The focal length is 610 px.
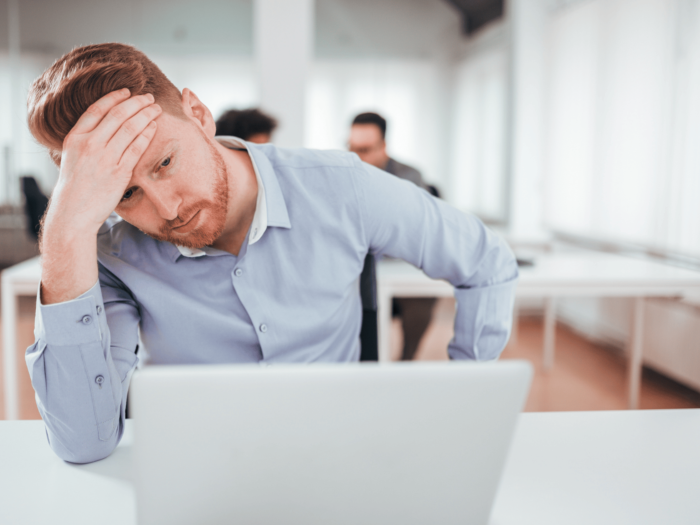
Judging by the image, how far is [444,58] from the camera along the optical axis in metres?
4.79

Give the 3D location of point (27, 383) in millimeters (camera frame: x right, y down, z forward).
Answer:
(-1705, 640, 3227)

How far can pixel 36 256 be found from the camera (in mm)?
5014

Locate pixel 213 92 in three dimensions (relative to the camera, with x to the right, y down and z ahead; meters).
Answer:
(-1.04, -1.30, 4.68)

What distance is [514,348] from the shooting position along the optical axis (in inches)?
160

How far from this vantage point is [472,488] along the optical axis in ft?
1.75

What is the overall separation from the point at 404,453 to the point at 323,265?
633mm

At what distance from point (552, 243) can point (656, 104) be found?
51.1 inches

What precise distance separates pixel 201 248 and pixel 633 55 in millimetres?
3417

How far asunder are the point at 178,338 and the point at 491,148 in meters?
4.25

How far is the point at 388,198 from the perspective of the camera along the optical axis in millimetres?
1138

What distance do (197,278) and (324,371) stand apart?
0.62 meters

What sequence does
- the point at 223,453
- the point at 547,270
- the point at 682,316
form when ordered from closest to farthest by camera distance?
the point at 223,453, the point at 547,270, the point at 682,316

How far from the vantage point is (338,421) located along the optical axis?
50 cm

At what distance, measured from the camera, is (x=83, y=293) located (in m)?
0.84

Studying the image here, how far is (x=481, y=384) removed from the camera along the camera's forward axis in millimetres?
501

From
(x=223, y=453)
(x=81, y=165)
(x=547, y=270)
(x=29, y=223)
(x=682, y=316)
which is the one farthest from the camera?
(x=29, y=223)

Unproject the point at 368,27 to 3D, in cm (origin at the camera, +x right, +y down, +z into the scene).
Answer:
(14, -177, 462)

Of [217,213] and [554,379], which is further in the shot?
[554,379]

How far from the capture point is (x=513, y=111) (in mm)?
4808

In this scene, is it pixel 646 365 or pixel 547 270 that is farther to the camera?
pixel 646 365

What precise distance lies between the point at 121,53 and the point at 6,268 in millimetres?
5021

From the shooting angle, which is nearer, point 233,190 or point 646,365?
point 233,190
